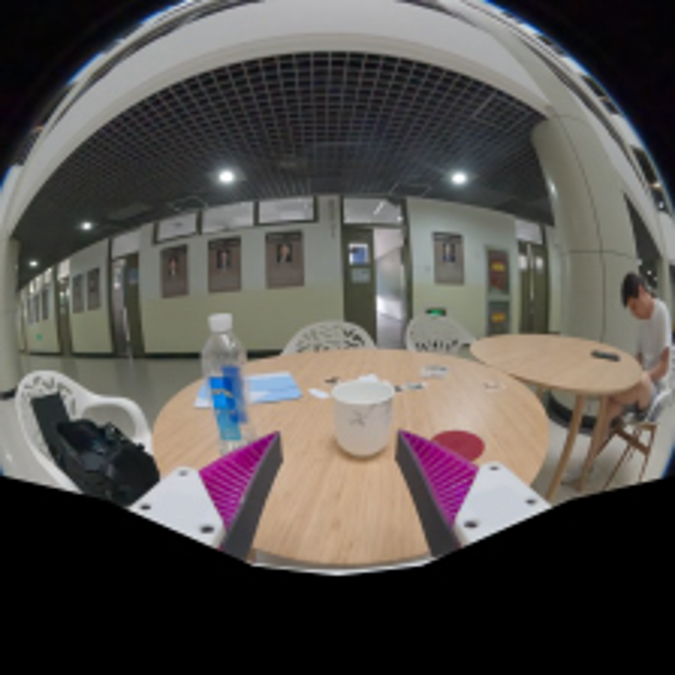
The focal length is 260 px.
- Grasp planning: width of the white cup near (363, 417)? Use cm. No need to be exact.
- About 8 cm.
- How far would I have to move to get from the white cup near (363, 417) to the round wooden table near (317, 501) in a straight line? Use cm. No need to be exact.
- Estimated: 13 cm.
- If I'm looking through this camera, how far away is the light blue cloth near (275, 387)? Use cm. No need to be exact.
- Close to 69 cm.
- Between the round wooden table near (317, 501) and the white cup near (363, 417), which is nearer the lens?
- The nearer one is the round wooden table.
